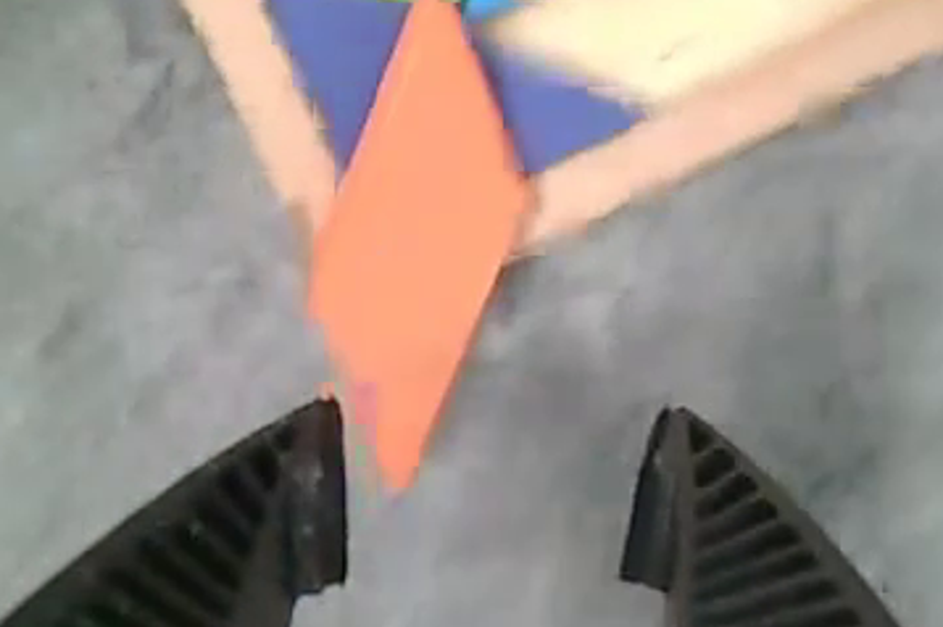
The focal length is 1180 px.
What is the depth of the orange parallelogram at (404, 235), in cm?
17.6
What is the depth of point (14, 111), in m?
0.178
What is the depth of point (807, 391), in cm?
20.9
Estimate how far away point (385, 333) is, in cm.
17.7
